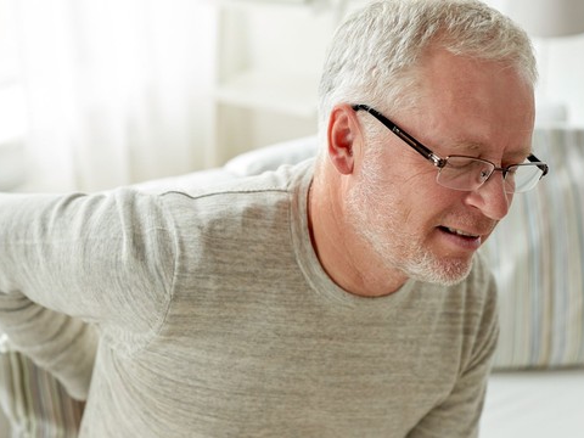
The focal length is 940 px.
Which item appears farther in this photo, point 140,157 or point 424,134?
point 140,157

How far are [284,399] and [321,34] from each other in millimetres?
1623

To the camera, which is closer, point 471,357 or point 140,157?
point 471,357

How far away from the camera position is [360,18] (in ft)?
3.66

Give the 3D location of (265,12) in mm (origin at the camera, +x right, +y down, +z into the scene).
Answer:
(-76, -600, 2732)

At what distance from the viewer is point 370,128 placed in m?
1.08

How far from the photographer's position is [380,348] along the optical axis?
1.25 metres

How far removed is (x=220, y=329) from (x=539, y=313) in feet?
2.89

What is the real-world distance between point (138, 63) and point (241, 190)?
1221mm

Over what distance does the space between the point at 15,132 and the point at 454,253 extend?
1.39 metres

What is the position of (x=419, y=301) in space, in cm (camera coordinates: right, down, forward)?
(17, 11, 126)

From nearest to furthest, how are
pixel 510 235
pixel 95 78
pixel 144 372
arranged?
pixel 144 372, pixel 510 235, pixel 95 78

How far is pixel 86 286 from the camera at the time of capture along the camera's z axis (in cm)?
114

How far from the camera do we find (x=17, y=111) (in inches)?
90.3

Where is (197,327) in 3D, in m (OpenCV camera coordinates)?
(-0.12, 0.14, 1.16)

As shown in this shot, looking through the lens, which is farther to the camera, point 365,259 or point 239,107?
point 239,107

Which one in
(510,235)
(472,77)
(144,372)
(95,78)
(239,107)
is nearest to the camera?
(472,77)

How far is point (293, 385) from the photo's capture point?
4.01ft

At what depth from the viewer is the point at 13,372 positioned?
1.42 metres

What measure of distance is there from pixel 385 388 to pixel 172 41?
1400mm

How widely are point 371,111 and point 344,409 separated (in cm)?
43

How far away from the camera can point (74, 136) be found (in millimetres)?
2237

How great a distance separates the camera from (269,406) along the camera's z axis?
1.23 meters
